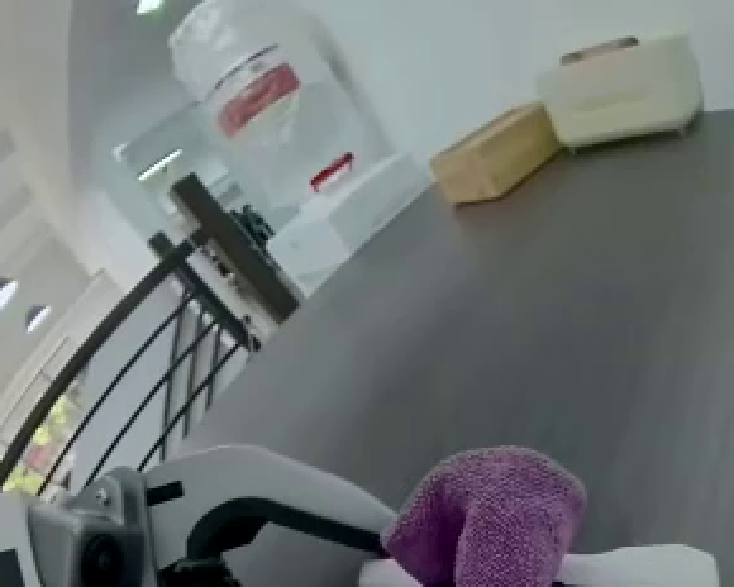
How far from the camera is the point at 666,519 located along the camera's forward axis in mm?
102

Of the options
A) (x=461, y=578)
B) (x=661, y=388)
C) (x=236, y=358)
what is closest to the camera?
(x=461, y=578)

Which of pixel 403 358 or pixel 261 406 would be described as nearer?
pixel 403 358

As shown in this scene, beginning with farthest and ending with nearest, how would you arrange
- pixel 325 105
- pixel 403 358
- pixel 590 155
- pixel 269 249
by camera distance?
pixel 269 249, pixel 325 105, pixel 590 155, pixel 403 358

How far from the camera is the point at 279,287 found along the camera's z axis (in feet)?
6.913

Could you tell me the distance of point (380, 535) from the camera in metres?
0.125

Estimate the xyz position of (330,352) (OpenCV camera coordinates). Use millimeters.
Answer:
(-43, 66, 449)

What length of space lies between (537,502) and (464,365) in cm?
19.8

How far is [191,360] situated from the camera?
8.759ft

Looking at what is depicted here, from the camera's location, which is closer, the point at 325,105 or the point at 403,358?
the point at 403,358

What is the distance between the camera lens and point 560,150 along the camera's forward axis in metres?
0.588

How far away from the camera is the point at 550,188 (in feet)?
1.563

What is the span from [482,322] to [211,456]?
0.234 metres

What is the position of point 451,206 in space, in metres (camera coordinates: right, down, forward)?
(0.135, -0.149, 0.648)

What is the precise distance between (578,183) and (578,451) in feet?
1.302

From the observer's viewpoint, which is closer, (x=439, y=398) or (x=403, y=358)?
(x=439, y=398)

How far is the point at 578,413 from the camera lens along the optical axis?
17.7 cm

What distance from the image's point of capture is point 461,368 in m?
0.275

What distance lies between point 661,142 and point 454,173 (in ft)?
0.985

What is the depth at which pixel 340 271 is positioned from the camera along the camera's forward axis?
2.311ft

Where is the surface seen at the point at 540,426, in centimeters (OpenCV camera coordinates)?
(9.3, 7.2, 18.7)

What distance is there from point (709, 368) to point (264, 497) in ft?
0.716

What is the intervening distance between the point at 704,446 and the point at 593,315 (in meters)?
0.130
